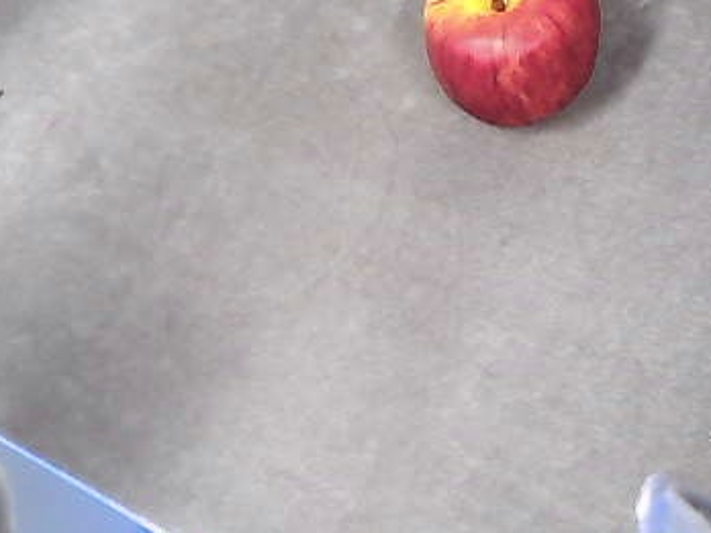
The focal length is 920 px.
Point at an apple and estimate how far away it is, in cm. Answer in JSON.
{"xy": [511, 25], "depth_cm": 34.7}
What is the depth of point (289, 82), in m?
0.444
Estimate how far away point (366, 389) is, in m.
0.378
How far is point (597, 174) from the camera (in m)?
0.384
